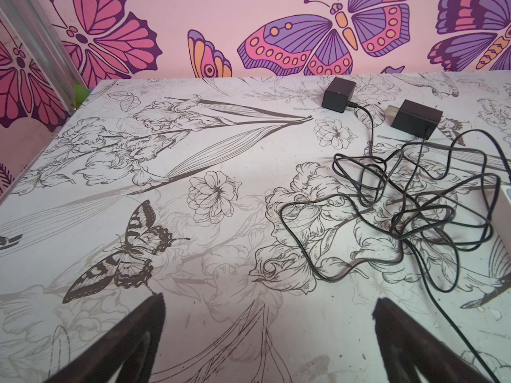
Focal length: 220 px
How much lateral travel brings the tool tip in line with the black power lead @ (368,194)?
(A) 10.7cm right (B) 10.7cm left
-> (A) 10.7cm right
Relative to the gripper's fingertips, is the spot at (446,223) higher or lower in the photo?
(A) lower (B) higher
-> (B) higher
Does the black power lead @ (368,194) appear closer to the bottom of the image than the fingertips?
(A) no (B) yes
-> (A) no
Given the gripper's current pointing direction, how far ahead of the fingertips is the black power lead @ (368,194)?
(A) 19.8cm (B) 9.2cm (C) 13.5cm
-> (C) 13.5cm
